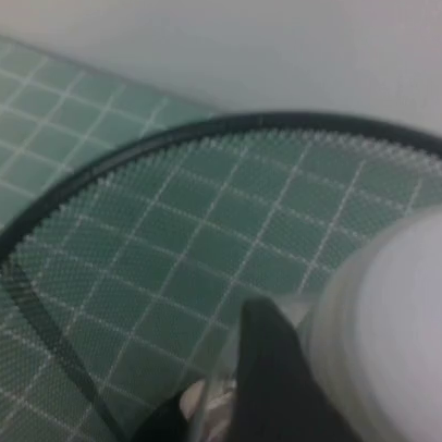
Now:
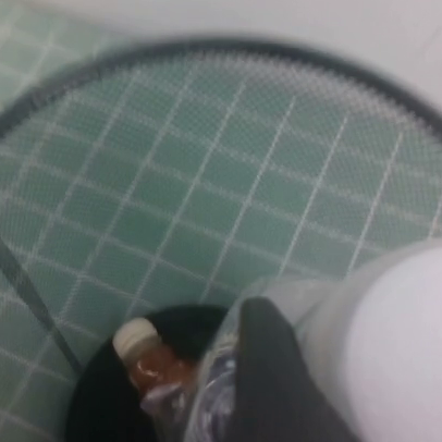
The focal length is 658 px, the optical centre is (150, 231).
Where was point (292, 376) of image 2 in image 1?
on the gripper
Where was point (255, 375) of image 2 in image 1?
on the gripper
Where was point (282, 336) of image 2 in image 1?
on the gripper
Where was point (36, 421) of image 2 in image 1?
out of view
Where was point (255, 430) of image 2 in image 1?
on the gripper
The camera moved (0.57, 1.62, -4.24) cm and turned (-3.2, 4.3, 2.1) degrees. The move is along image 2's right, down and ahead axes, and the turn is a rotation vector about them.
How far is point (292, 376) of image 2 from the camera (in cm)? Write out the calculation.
Match in image 1: it moves with the camera, so can't triangulate
Estimated depth ≈ 9.0 cm
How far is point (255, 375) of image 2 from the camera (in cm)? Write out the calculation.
Match in image 1: it moves with the camera, so can't triangulate
Estimated depth ≈ 9.1 cm
